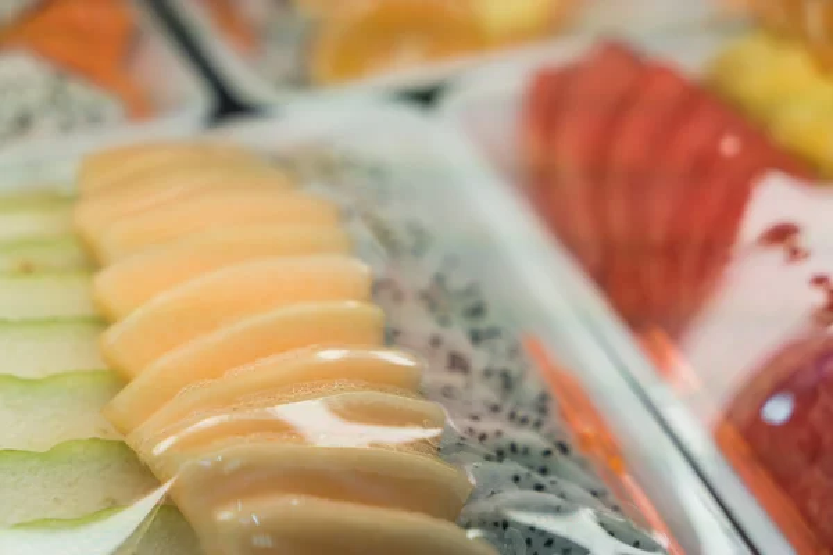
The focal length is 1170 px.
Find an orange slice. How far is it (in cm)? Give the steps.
Pixel: (322, 477)
Opposite edges: (161, 477), (469, 483)
Span in pixels = sqrt((469 - 161)**2 + (483 - 477)**2) = 308 px
True span ~ 6.3 cm
Depth = focal length * true span / span in pixels = 1170 * 6.3 / 308 = 23.9 cm
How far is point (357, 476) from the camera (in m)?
0.241
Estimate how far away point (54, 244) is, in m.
0.307
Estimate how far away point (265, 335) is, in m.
0.265
